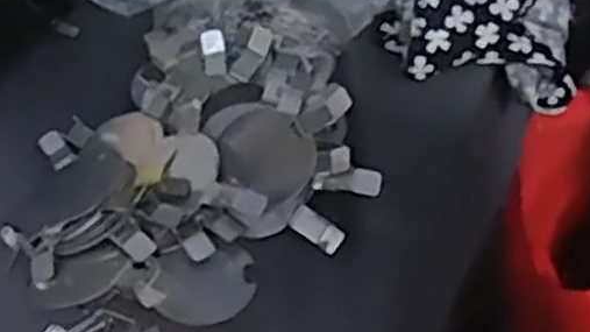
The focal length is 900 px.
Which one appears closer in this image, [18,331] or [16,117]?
[18,331]

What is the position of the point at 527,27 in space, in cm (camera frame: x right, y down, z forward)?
(15.9, -9.5, 61.9)

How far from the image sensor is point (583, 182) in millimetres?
853

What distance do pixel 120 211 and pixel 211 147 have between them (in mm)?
62

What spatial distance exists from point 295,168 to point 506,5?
0.177 m

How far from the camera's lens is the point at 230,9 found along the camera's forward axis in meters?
0.622

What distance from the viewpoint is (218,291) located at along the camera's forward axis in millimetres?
460

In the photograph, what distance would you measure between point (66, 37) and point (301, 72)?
0.217 m

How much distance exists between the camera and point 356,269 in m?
0.461

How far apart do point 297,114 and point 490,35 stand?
0.145 meters

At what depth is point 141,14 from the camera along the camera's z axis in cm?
65.9

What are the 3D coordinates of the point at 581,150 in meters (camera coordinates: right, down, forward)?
(0.269, -0.014, 0.850)

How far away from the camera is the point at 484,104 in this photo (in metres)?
0.594

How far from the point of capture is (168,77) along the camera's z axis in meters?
0.549

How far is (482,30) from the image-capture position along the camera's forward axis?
55.8cm

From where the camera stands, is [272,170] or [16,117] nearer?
[272,170]

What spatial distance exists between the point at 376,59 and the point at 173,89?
0.136 metres

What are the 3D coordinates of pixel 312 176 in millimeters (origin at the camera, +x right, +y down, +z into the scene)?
(9, 6, 487)

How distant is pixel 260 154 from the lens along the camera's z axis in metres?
0.492

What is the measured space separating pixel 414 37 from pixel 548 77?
9.7 cm
